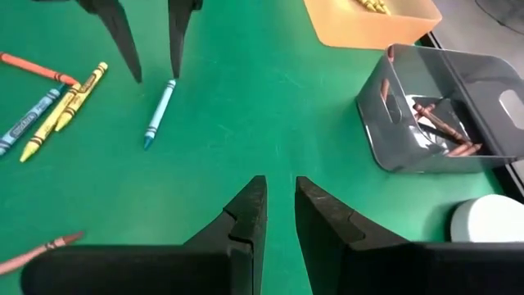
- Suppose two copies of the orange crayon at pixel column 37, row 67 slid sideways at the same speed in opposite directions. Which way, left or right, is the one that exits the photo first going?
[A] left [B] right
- [A] left
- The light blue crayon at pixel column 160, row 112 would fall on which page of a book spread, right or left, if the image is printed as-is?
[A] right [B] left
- [B] left
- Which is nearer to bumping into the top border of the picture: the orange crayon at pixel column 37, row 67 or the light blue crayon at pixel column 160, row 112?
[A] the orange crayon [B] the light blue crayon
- [A] the orange crayon
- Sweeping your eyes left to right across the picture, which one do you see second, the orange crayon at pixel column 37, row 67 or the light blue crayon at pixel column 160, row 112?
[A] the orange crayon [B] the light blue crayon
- [B] the light blue crayon
